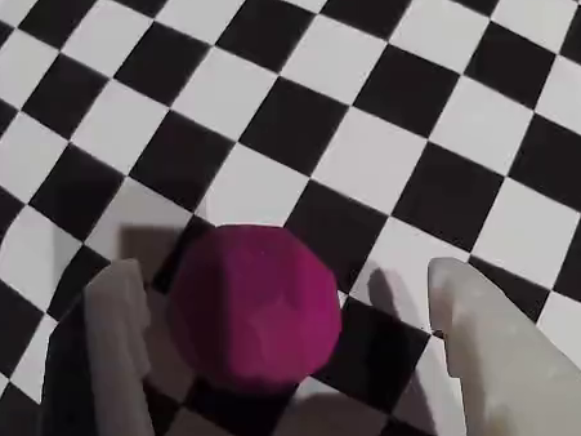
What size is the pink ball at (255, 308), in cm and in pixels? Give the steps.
Real size ≈ 3.3 cm
Endpoints: (168, 308), (339, 308)
Size in pixels = 339 − 168 = 171 px
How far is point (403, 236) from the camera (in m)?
0.158
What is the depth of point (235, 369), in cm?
12.0
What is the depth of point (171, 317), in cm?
12.8
